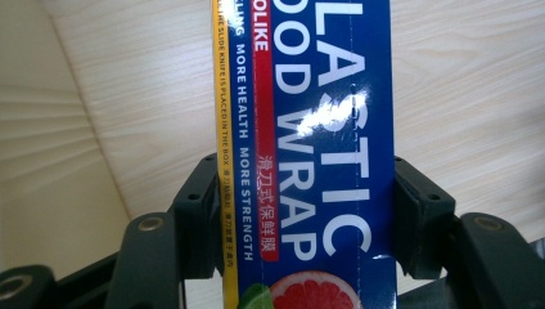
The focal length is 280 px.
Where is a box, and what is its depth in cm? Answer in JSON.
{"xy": [303, 54], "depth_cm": 8.3}
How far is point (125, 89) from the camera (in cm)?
22.8
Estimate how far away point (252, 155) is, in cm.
8.2
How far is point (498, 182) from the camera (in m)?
0.318
